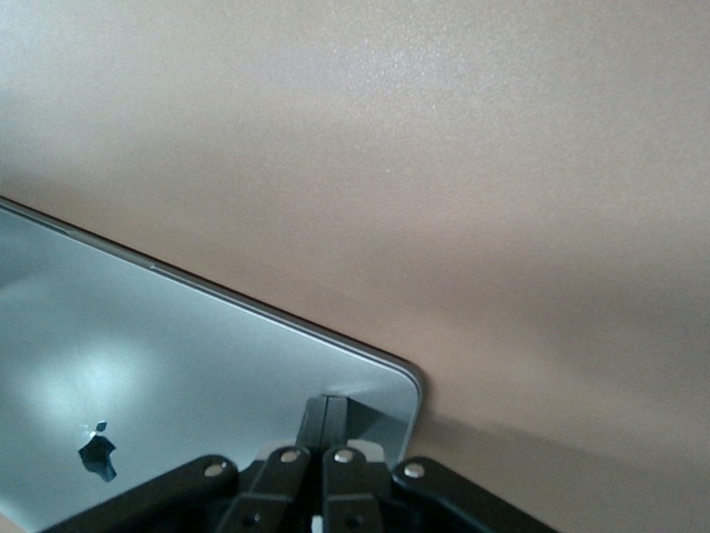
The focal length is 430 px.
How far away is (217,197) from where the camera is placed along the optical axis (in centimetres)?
17.3

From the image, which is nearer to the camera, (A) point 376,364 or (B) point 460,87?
(B) point 460,87

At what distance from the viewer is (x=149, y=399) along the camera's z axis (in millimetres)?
199

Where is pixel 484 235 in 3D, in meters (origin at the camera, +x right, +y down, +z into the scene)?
(0.041, -0.010, 0.138)

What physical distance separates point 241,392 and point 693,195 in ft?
0.55

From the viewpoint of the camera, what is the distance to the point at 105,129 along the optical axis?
0.619 feet

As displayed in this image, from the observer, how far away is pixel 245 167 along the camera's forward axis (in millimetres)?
166

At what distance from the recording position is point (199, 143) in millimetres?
172

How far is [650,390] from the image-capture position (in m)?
0.13

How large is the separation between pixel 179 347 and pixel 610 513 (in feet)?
0.57

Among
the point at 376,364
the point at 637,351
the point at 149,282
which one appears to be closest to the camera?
the point at 637,351

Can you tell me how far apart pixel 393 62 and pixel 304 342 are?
4.03 inches

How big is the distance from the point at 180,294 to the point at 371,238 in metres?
0.09

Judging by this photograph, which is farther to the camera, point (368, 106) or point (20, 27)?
point (20, 27)

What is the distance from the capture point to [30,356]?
9.01 inches

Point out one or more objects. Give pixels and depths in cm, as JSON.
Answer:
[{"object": "lid", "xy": [200, 356], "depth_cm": 18.2}]

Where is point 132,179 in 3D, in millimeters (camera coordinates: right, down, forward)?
(-99, -39, 188)

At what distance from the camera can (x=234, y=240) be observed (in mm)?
174
